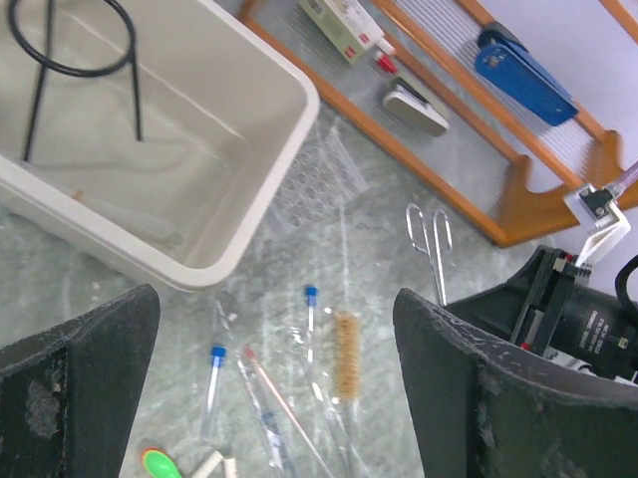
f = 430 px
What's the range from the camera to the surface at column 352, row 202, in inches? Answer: about 21.5 in
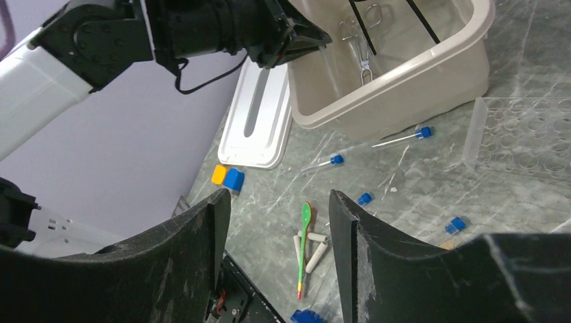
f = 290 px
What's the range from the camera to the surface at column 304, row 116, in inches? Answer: about 13.2 in
